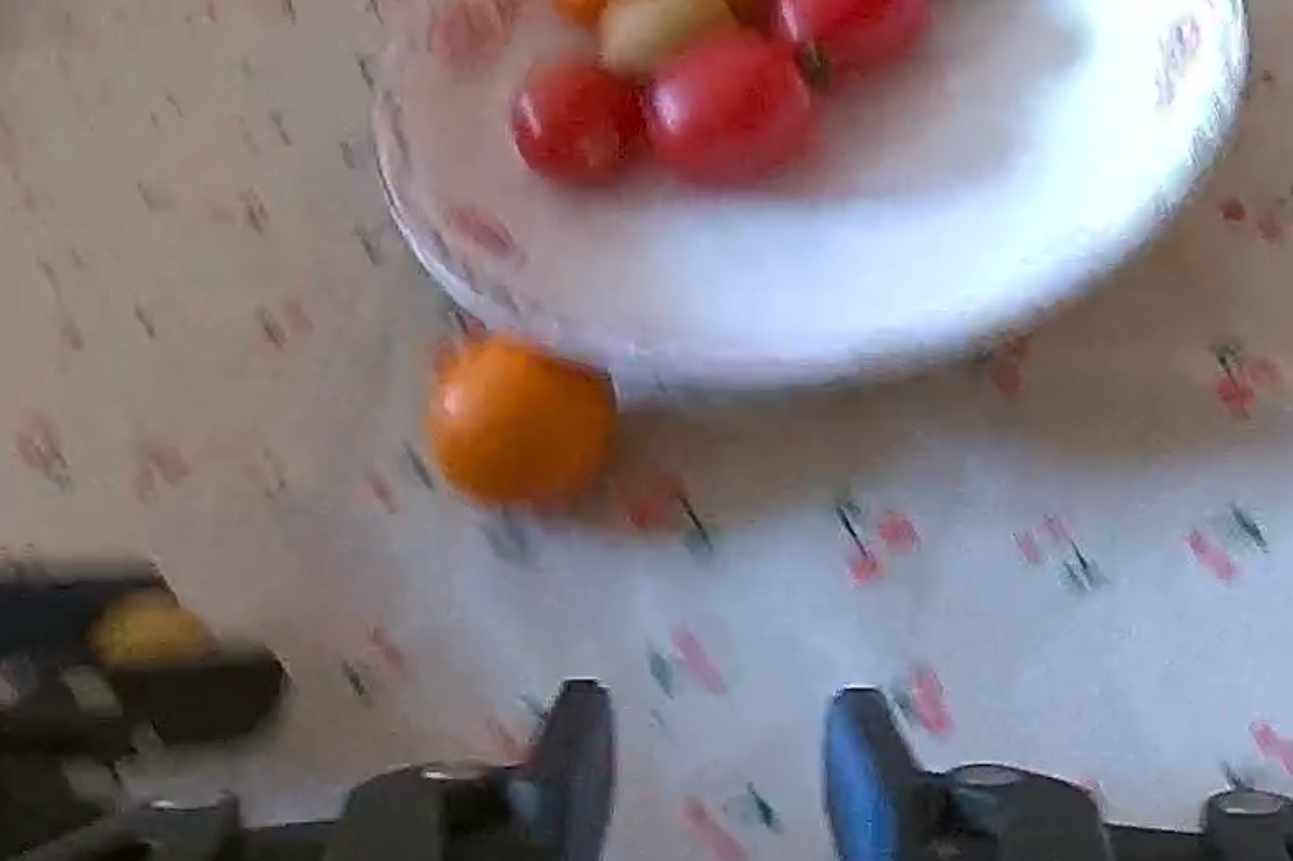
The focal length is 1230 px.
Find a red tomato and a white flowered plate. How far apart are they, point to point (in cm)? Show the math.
Red tomato: at (734, 102), depth ≈ 23.4 cm
White flowered plate: at (970, 182), depth ≈ 24.3 cm
Offset in the image plane ≈ 5.0 cm
Depth offset = 24.3 − 23.4 = 0.9 cm
Total distance = √(offset in the image plane² + depth offset²) = √(5.0² + 0.9²) = 5.1 cm
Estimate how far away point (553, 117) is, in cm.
24.6
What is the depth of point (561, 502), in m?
0.232
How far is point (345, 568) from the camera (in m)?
0.234
